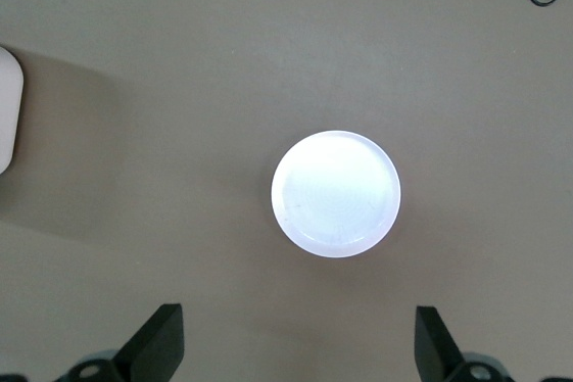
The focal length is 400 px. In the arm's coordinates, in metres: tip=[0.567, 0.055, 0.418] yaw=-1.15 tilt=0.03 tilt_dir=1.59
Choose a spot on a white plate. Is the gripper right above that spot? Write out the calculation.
White plate: at (334, 193)
Spot straight below the gripper: (326, 183)
Gap right in the picture: about 0.011 m
Gap up in the picture: about -0.016 m
Picture right, in the arm's axes = (cos(yaw), sin(yaw)) = (cos(-1.15), sin(-1.15)) = (0.408, -0.913)
Picture up, in the arm's axes = (-sin(yaw), cos(yaw)) = (0.913, 0.408)
Move = gap right * picture right + gap up * picture up = 0.011 * (0.408, -0.913) + (-0.016) * (0.913, 0.408) = (-0.010, -0.017) m
Target = tip + move = (0.567, 0.055) + (-0.010, -0.017) = (0.557, 0.038) m
Distance to move = sqrt((-0.010)^2 + (-0.017)^2) = 0.01972 m
Lined up (within 0.02 m)? 0.01972 < 0.02, so yes
